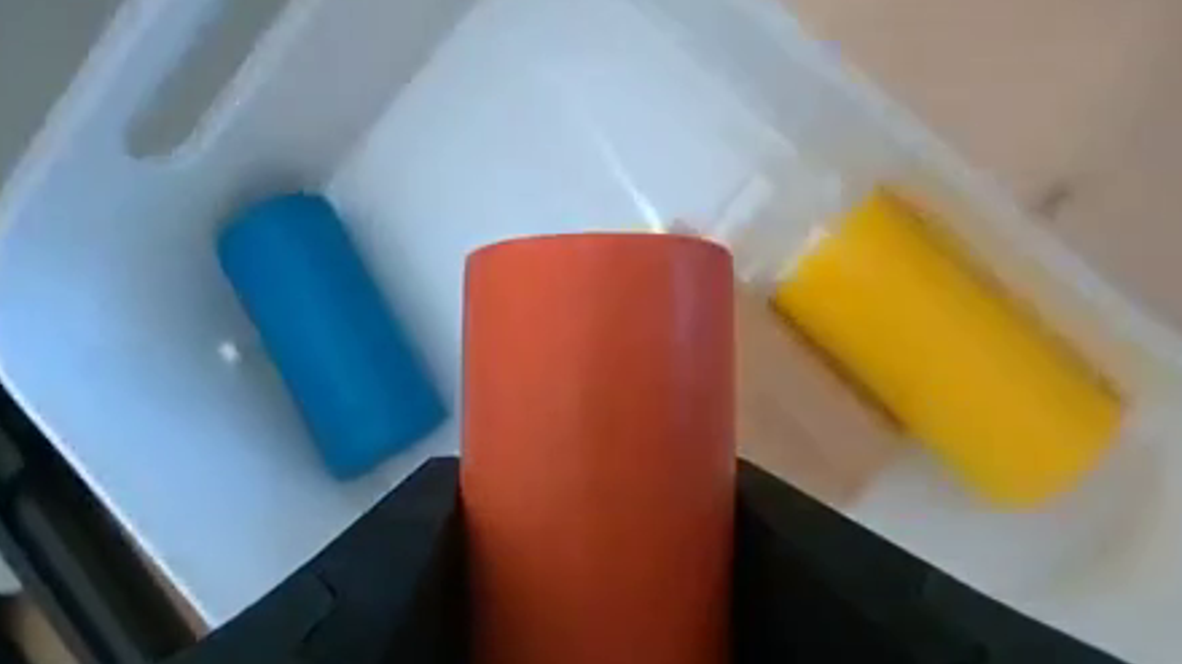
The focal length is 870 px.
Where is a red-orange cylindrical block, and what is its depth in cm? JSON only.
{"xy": [597, 514], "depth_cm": 8.0}
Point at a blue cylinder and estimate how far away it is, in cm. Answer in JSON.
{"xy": [331, 332], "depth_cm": 19.7}
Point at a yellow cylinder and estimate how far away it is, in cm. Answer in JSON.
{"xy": [949, 345], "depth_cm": 15.9}
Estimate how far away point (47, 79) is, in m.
1.21
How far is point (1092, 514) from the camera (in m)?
0.18
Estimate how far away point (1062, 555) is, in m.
0.18
